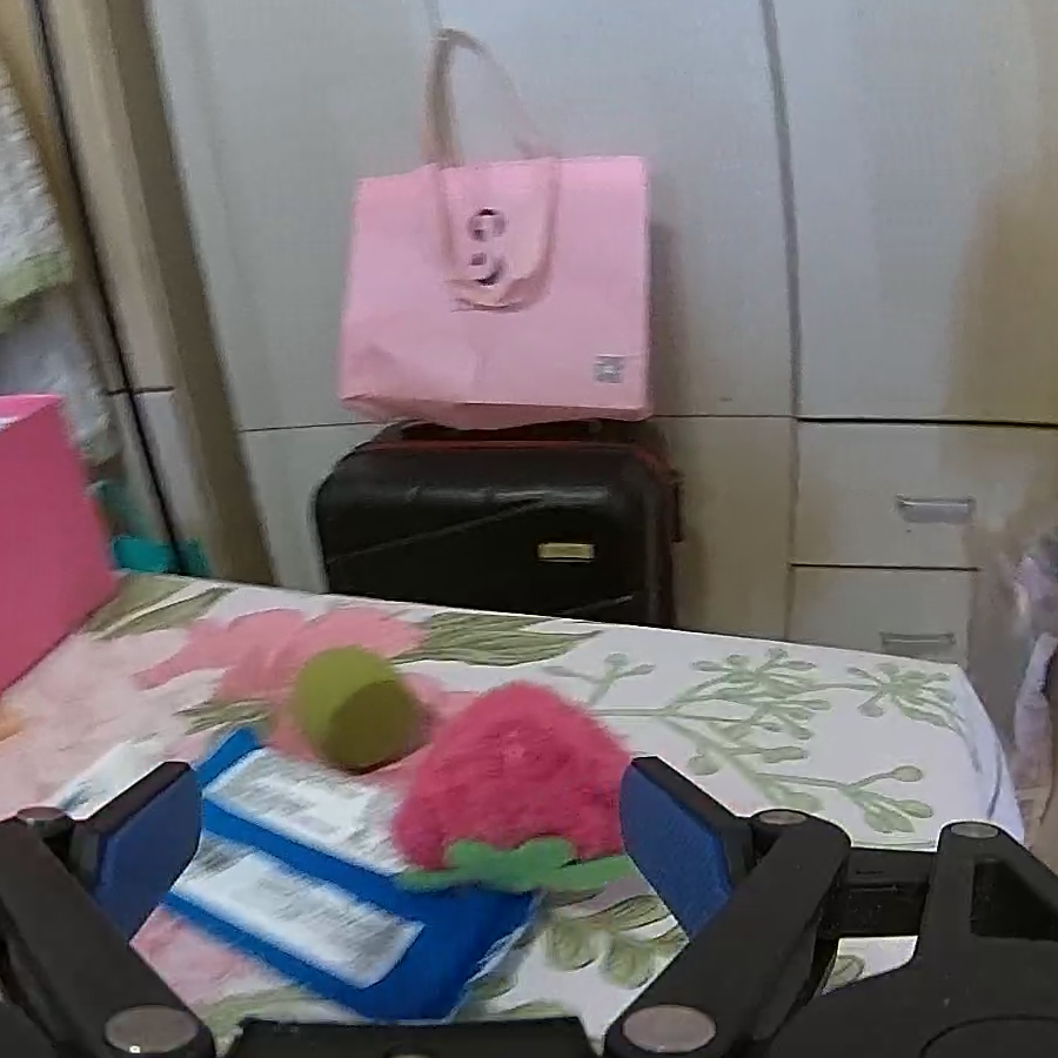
Q: From the point of view of a person staring straight into this camera, is the green ball toward their left or right?
[a] left
[b] right
A: [b] right
Q: Which of the image's two halves, right or left, should you print if you want the green ball in the print?
[a] left
[b] right
A: [a] left
